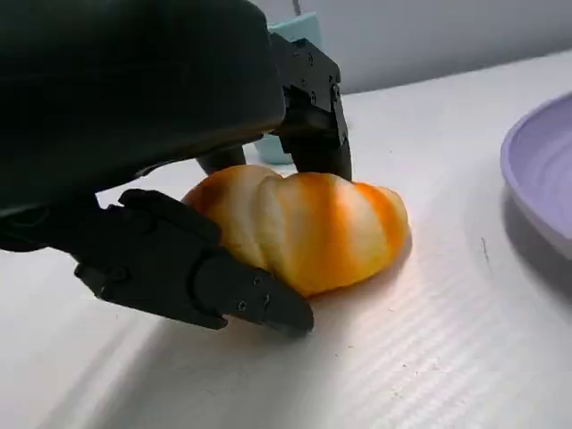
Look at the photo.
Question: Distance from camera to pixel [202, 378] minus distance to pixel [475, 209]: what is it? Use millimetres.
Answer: -31 mm.

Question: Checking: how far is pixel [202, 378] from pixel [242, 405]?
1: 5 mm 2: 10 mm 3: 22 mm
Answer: 3

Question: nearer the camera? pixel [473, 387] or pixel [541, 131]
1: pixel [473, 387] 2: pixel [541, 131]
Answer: 1

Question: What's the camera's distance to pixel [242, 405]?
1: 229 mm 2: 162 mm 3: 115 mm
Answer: 3

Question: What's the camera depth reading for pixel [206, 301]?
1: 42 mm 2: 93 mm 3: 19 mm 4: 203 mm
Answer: 2

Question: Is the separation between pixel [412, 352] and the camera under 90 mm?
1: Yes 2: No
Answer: 2

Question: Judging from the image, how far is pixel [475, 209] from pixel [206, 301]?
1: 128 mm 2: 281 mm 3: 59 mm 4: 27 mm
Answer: 1

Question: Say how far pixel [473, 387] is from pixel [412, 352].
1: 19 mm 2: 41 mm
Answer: 1

